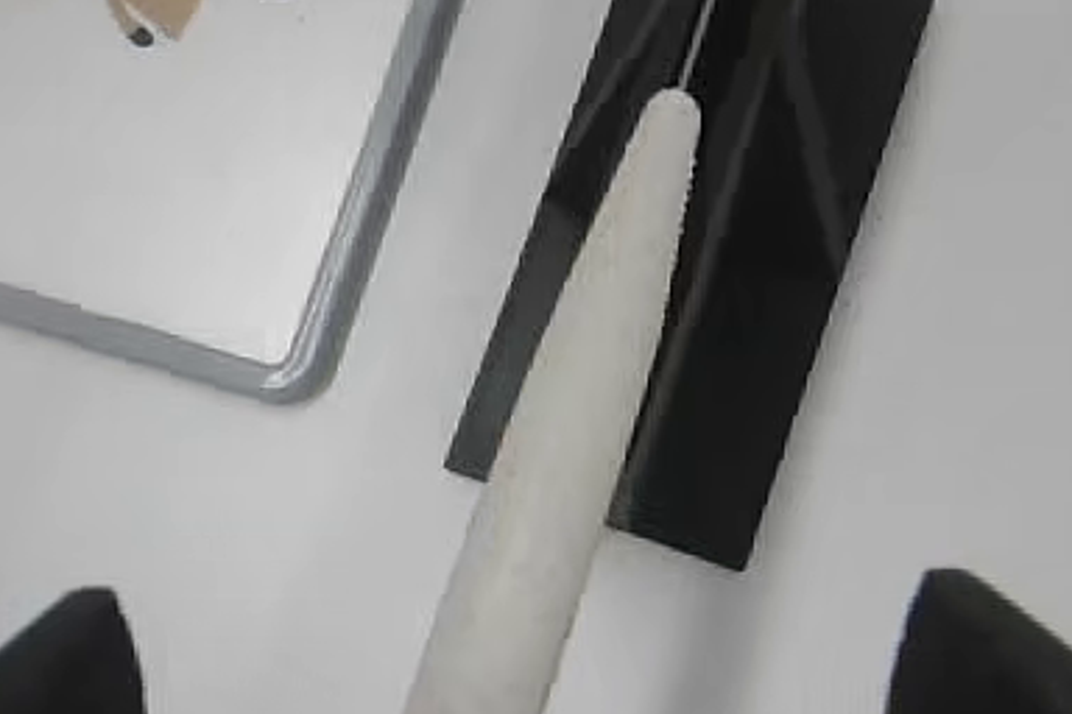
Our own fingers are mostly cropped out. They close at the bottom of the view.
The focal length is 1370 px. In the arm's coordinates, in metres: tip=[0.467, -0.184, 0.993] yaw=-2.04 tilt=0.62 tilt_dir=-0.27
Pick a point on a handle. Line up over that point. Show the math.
Handle: at (531, 548)
Going straight down, the gripper lands at: (630, 672)
Gap right in the picture ≈ -0.007 m
Gap up in the picture ≈ 0.019 m
Picture right, in the arm's axes = (cos(yaw), sin(yaw)) = (cos(-2.04), sin(-2.04)) = (-0.452, -0.892)
Picture up, in the arm's axes = (-sin(yaw), cos(yaw)) = (0.892, -0.452)
Move = gap right × picture right + gap up × picture up = -0.007 × (-0.452, -0.892) + 0.019 × (0.892, -0.452) = (0.020, -0.002) m
Goal = tip + move = (0.467, -0.184) + (0.020, -0.002) = (0.487, -0.186) m
Distance to move = √(0.020² + (-0.002)²) = 0.02010 m
Lined up already (within 0.02 m)? 0.02010 ≥ 0.02, so no
